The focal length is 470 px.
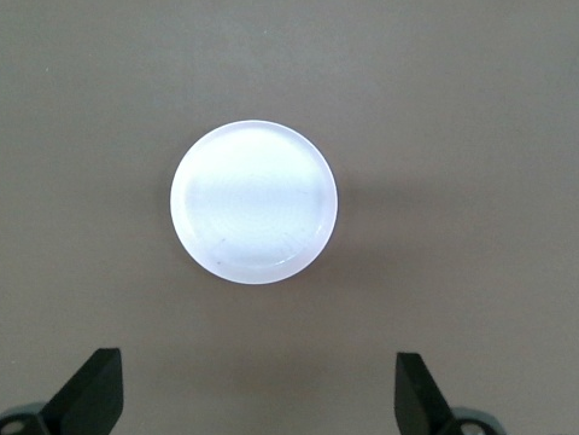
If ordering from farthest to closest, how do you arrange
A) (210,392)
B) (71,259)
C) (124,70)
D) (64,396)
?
1. (210,392)
2. (71,259)
3. (124,70)
4. (64,396)

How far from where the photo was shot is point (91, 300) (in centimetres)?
55.6

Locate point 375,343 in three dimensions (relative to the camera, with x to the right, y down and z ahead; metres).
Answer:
(0.105, 0.153, 0.574)

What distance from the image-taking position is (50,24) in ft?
1.610

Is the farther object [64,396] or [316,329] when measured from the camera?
[316,329]

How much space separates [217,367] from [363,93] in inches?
14.48

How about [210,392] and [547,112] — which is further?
[210,392]

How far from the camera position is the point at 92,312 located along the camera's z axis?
55.9cm

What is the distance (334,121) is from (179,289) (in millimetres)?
266

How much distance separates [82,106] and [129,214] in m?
0.129

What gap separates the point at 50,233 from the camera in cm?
53.9

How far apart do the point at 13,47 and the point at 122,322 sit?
1.083 feet

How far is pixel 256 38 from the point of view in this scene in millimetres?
498

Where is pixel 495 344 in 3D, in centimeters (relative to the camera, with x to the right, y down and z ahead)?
(25.3, 15.6, 57.7)

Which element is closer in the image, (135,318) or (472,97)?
(472,97)

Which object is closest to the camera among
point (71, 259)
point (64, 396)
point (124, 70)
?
point (64, 396)

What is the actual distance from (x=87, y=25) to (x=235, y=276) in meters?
0.318

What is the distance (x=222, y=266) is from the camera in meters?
0.539

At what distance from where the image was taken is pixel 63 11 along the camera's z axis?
0.488m

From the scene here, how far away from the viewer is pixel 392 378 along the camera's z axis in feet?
1.914

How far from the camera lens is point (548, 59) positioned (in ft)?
1.669

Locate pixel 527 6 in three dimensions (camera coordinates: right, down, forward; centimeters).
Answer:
(26.3, -23.2, 49.6)

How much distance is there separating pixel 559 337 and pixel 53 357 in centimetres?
61.7
